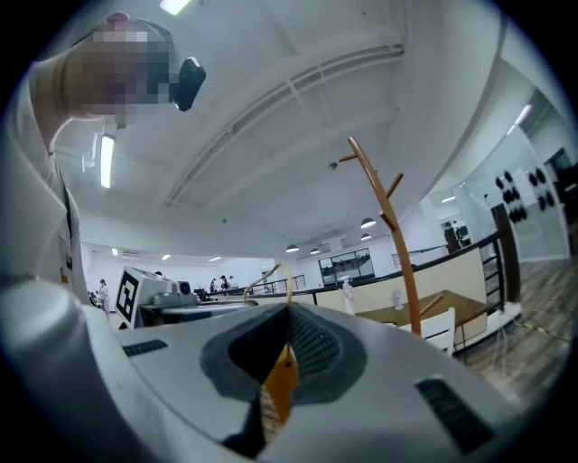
Input: Compute the depth of the spot at (274,184) in camera coordinates. In m, please. Format: JSON
Output: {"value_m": 3.59}
Input: So how far away from us is the rack at (397,246) in this picture? In m, please. Format: JSON
Output: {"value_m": 0.36}
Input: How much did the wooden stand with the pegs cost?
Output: I can't tell its price from the photo.
Input: Give me the depth of the spot at (302,155). In m, please. Format: JSON
Output: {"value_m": 2.81}
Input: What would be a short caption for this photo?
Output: Gripper's view of a bright workspace
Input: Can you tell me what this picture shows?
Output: A fisheye view from a gripper looks out over a bright, white-ceilinged indoor space with a wooden coat stand, a table, railings and a person with a blurred face leaning in at the upper left.
